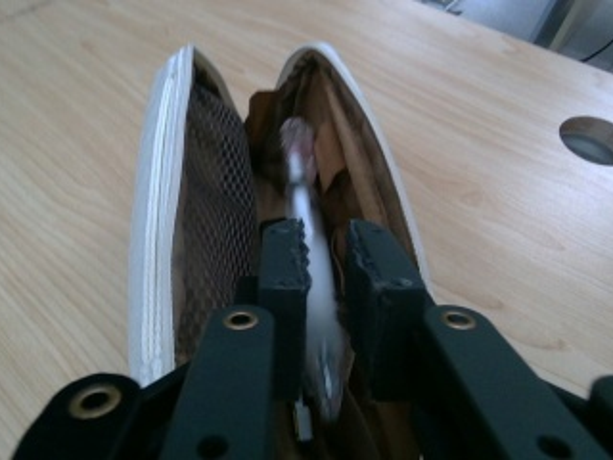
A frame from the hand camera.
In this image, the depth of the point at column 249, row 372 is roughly 5.9 centimeters.
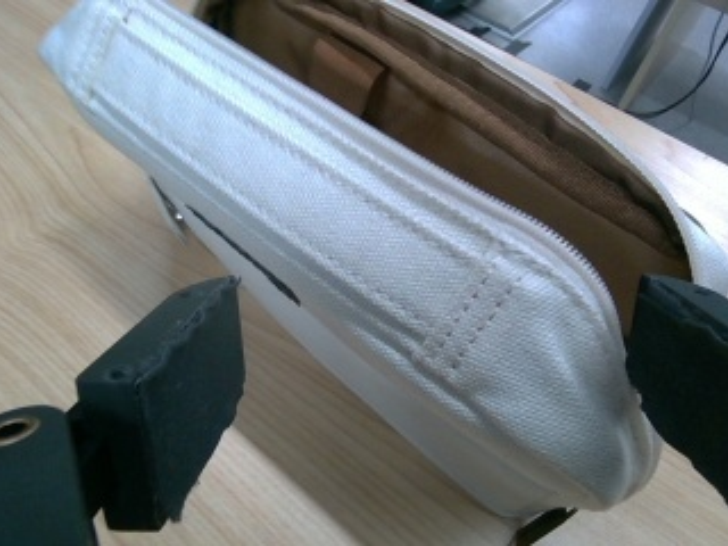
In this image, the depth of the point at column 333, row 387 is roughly 19.2 centimeters.
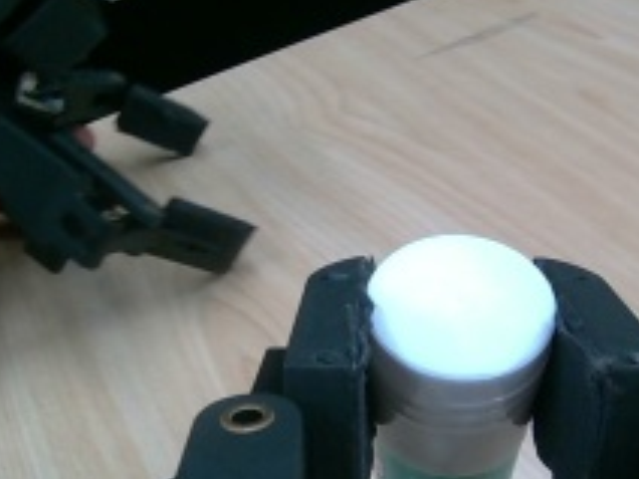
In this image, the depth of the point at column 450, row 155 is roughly 31.7 centimeters.
